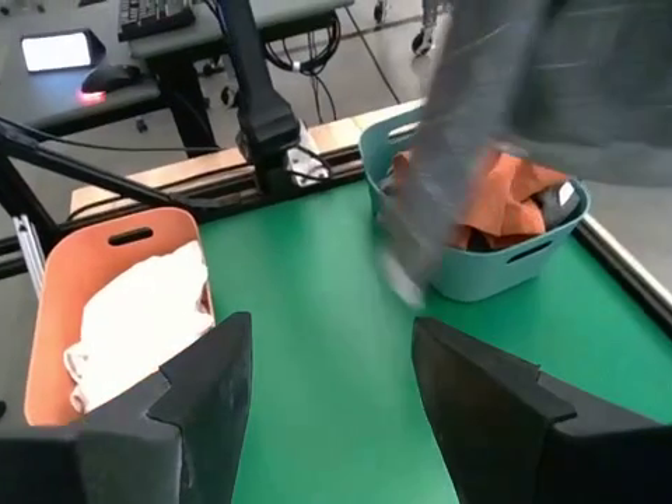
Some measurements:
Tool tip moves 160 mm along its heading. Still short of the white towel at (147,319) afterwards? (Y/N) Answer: Y
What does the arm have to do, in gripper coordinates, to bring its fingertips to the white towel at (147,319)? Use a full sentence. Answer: In the end effector's own frame, reaching the white towel at (147,319) takes a move of 175 mm left, 194 mm down and 360 mm forward.
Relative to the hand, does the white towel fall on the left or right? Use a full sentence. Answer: From the hand's current position, the white towel is to the left.
